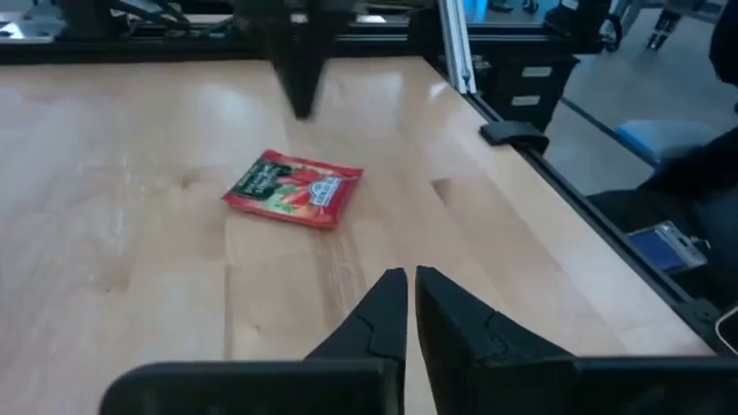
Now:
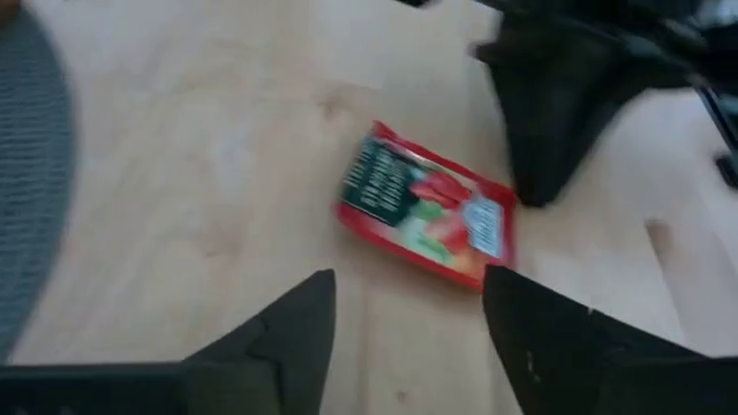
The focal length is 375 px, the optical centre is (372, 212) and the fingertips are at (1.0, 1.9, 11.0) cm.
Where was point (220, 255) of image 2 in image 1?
[114, 288]
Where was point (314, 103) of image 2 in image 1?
[173, 184]
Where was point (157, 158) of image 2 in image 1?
[56, 249]
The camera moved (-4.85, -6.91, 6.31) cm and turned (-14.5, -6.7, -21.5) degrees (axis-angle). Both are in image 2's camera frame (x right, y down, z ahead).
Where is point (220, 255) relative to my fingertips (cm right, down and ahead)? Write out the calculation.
Match in image 1: (114, 288)
Lens distortion: small
With the camera's turn undone = (114, 288) rotated by (14.5, 6.7, 21.5) degrees = (179, 106)
Disparity in y = 106 - 255 = -149 px
Pixels from centre = 106 - 212 = -106 px
Depth = (focal length * move down - pixels from centre * move ahead) / disparity = (375 * (-6.91) - (-106) * 6.31) / (-149) = (-2591.25 - (-668.86)) / (-149) = -1922.39 / (-149) = 12.9 cm
Right of the camera = (x - centre x) * depth / focal length = (220 - 372) * 12.9 / 375 = -5.2 cm
Down from the camera = (y - centre y) * depth / focal length = (255 - 212) * 12.9 / 375 = 1.5 cm
Offset = (right, down, depth) - fingertips = (-5.2, 1.5, 12.9) - (1.0, 1.9, 11.0) = (-6.2, -0.4, 1.9) cm
Is that point where the fingertips would close? no
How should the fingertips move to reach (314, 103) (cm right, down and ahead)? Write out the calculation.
Match in image 1: (173, 184)
Lens distortion: small
With the camera's turn undone = (173, 184) rotated by (14.5, 6.7, 21.5) degrees = (255, 24)
Disparity in y = 24 - 103 = -79 px
Pixels from centre = 24 - 212 = -188 px
Depth = (focal length * move down - pixels from centre * move ahead) / disparity = (375 * (-6.91) - (-188) * 6.31) / (-79) = (-2591.25 - (-1186.28)) / (-79) = -1404.97 / (-79) = 17.8 cm
Right of the camera = (x - centre x) * depth / focal length = (314 - 372) * 17.8 / 375 = -2.8 cm
Down from the camera = (y - centre y) * depth / focal length = (103 - 212) * 17.8 / 375 = -5.2 cm
Offset = (right, down, depth) - fingertips = (-2.8, -5.2, 17.8) - (1.0, 1.9, 11.0) = (-3.8, -7.1, 6.8) cm
Is that point where the fingertips would close? no
